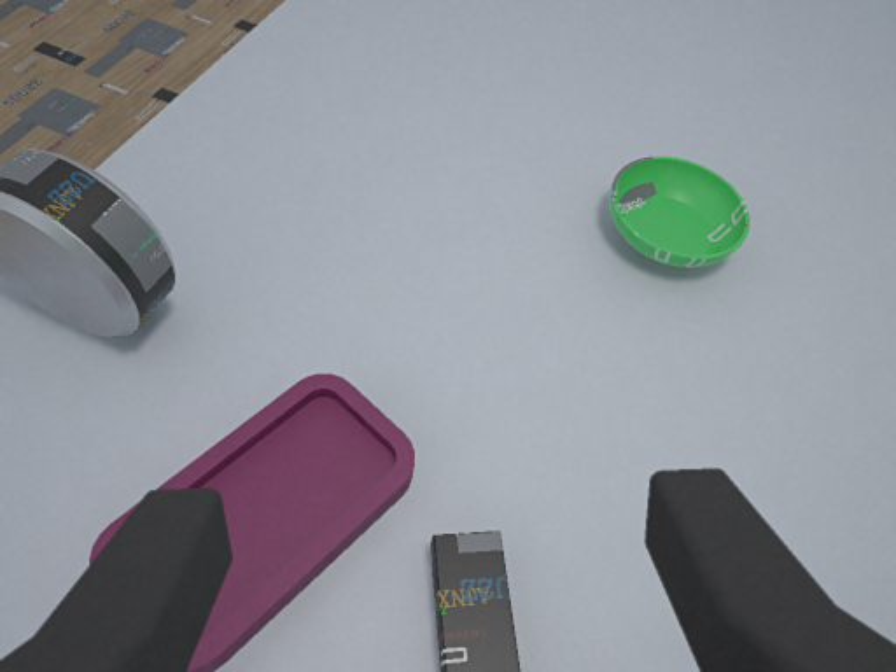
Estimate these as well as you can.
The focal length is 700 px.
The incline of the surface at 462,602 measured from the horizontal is 0 deg.
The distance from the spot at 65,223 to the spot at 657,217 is 12 inches.
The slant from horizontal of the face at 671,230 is 0 deg.
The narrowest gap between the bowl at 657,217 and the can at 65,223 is 9 inches.
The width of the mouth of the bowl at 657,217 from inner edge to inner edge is 3 inches.
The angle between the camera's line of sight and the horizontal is 55 deg.
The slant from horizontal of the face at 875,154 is 0 deg.
